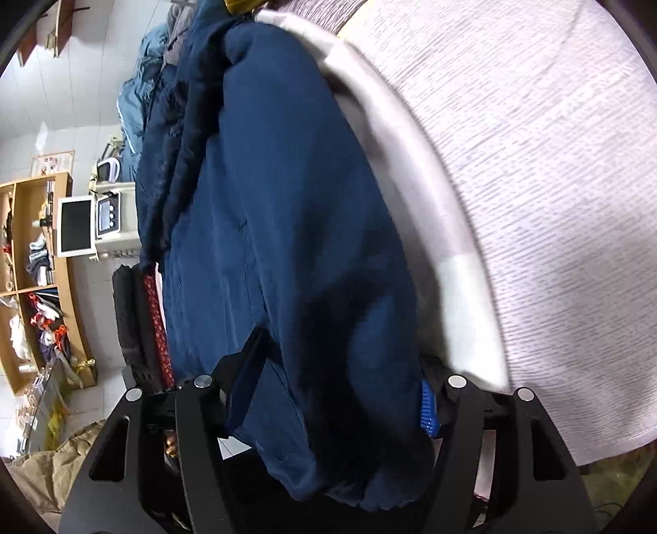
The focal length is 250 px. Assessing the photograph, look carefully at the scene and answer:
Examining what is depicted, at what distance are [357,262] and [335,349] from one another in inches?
1.24

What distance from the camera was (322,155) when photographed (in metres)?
0.084

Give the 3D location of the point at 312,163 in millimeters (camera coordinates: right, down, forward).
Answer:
(-5, -38, 85)

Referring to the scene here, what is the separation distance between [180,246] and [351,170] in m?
0.280

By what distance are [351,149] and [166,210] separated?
12.02 inches

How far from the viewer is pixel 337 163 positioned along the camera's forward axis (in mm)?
82

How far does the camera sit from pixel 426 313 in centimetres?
9.4

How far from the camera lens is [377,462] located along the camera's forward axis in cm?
7.9

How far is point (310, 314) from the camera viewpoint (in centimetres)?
8.5

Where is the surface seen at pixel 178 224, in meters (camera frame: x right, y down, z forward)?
(-0.207, -0.061, 0.304)

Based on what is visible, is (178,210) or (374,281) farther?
(178,210)

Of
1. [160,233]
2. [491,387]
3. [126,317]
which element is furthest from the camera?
[126,317]

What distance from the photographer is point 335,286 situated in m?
0.085

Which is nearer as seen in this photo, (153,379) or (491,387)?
(491,387)

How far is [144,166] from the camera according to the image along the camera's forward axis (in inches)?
11.56

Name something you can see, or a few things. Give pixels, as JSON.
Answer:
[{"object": "striped bed cover", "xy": [554, 206]}, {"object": "wooden shelf", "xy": [63, 265]}, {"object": "white monitor", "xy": [76, 226]}, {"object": "light blue garment", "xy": [136, 95]}]

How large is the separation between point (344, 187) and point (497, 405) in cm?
9.1

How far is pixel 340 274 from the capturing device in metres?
0.085
